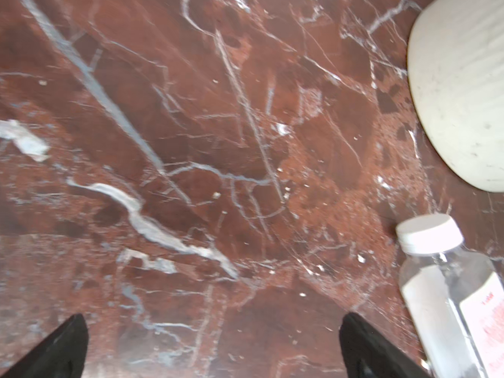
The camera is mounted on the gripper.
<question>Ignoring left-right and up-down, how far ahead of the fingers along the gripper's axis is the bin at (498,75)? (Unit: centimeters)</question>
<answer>15.4 cm</answer>
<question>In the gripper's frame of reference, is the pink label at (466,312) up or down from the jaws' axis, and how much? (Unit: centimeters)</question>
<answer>7.2 cm down</answer>
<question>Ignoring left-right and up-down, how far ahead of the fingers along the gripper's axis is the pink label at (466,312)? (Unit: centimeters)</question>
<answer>6.2 cm</answer>
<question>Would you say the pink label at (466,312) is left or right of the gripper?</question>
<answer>Right</answer>
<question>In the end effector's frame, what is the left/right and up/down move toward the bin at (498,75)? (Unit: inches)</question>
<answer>9.0 in to the right, 2.7 in up</answer>
